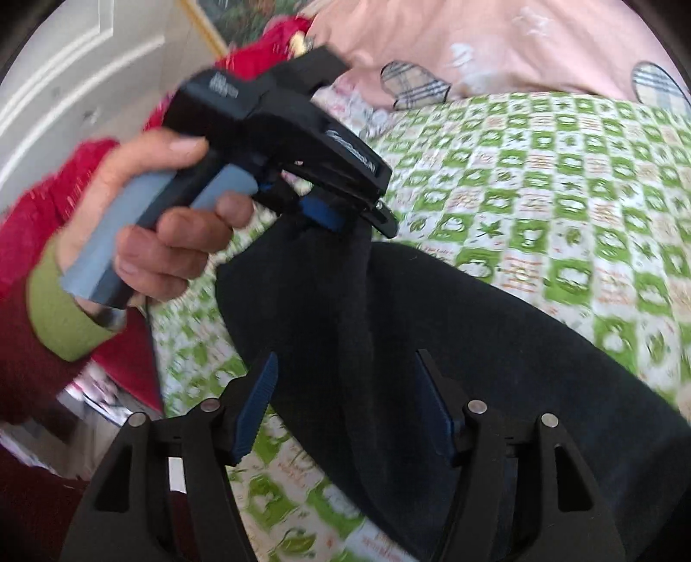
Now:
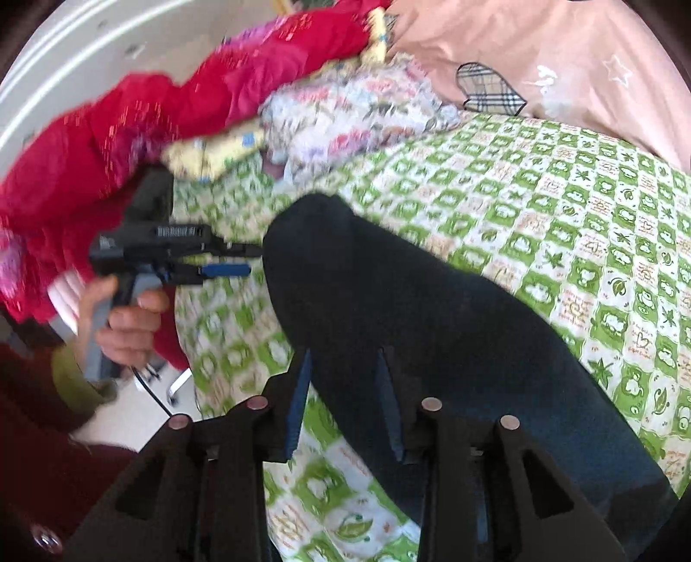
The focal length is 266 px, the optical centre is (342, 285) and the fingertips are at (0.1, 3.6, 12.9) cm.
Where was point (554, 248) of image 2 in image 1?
[490, 218]
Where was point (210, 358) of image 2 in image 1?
[178, 397]
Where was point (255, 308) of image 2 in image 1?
[209, 344]
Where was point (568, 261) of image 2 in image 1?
[508, 227]
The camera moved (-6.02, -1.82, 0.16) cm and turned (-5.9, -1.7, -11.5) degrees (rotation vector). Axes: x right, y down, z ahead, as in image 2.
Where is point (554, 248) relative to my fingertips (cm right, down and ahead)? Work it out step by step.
In image 1: (490, 218)
Lens distortion: too large to triangulate
Depth by eye ≈ 21.2 cm
Right of the camera ≈ 22.2 cm
Down from the camera ≈ -3.8 cm
Offset = (right, down, depth) − fingertips = (22.2, -3.8, 21.2) − (0.1, 3.6, 12.9) = (22.1, -7.4, 8.3) cm
Between the fingers? no
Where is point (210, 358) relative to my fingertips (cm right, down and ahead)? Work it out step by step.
In image 1: (178, 397)
Lens distortion: too large to triangulate
Depth by eye ≈ 26.9 cm
Right of the camera ≈ -15.1 cm
Down from the camera ≈ 8.4 cm
Offset = (right, down, depth) − fingertips = (-15.1, 8.4, 26.9) − (0.1, 3.6, 12.9) = (-15.2, 4.8, 14.0) cm
Between the fingers? no
